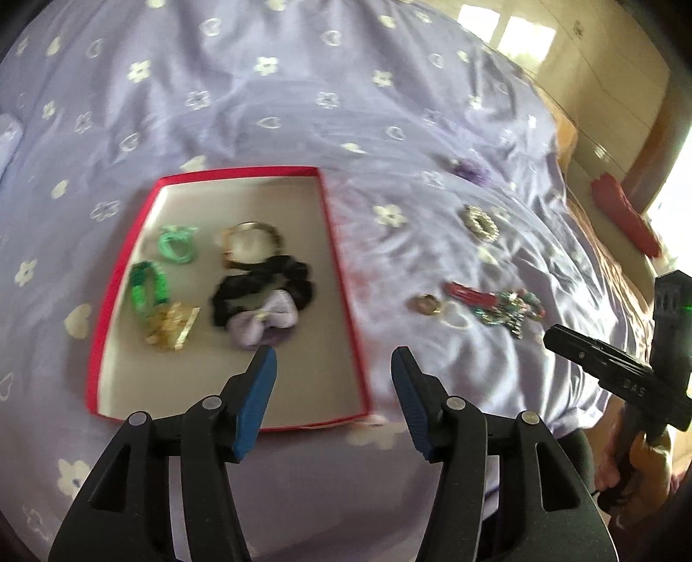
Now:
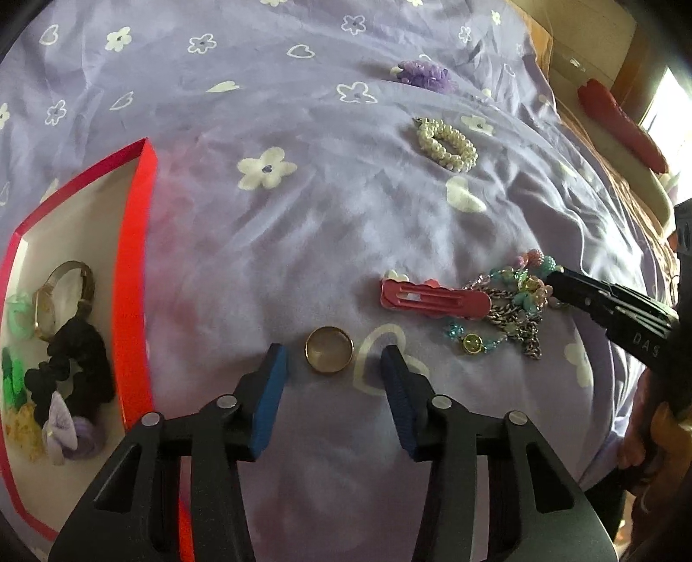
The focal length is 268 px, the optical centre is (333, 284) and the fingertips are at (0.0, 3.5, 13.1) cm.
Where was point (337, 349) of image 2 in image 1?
[432, 305]
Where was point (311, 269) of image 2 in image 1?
[418, 270]
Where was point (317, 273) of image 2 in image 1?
[421, 272]
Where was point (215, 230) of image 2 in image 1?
[367, 239]
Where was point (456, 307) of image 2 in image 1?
[480, 300]
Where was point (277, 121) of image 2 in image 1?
[392, 187]
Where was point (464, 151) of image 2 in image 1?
[490, 230]
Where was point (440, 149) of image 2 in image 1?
[477, 227]
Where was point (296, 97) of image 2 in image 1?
[400, 173]
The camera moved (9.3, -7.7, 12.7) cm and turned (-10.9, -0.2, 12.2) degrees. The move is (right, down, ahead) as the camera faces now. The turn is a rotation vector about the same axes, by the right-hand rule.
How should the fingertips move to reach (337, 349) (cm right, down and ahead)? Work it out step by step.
Same point in image 1: (432, 305)
Lens distortion: small
Without the rotation = (432, 305) rotated by (10.9, 0.2, -12.2) degrees = (431, 232)
Disparity in y = 232 − 349 = -117 px
Pixels from centre = 232 − 284 = -52 px
Depth = (focal length × move down − pixels from centre × move ahead) ÷ disparity = (268 × (-7.7) − (-52) × 12.7) ÷ (-117) = (-2063.6 − (-660.4)) ÷ (-117) = -1403.2 ÷ (-117) = 12.0 cm
Right of the camera = (x − centre x) × depth ÷ focal length = (337 − 333) × 12.0 ÷ 268 = 0.2 cm
Down from the camera = (y − centre y) × depth ÷ focal length = (349 − 284) × 12.0 ÷ 268 = 2.9 cm
From the fingertips = (right, down, depth) − fingertips = (0.2, 2.9, 12.0) − (0.0, 3.5, 13.1) = (0.2, -0.6, -1.1) cm
Between the fingers? yes
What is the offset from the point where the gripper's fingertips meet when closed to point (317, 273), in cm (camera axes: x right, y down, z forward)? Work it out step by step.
Same point in image 1: (421, 272)
Lens distortion: small
Without the rotation = (421, 272) rotated by (10.9, 0.2, -12.2) degrees = (415, 201)
Disparity in x = 415 − 317 = 98 px
Pixels from centre = 415 − 333 = 82 px
Depth = (focal length × move right − pixels from centre × move ahead) ÷ disparity = (268 × 9.3 − 82 × 12.7) ÷ 98 = (2492.4 − 1041.4) ÷ 98 = 1451 ÷ 98 = 14.8 cm
Right of the camera = (x − centre x) × depth ÷ focal length = (317 − 333) × 14.8 ÷ 268 = -0.9 cm
Down from the camera = (y − centre y) × depth ÷ focal length = (273 − 284) × 14.8 ÷ 268 = -0.6 cm
From the fingertips = (right, down, depth) − fingertips = (-0.9, -0.6, 14.8) − (0.0, 3.5, 13.1) = (-0.9, -4.1, 1.7) cm
Between the fingers? no
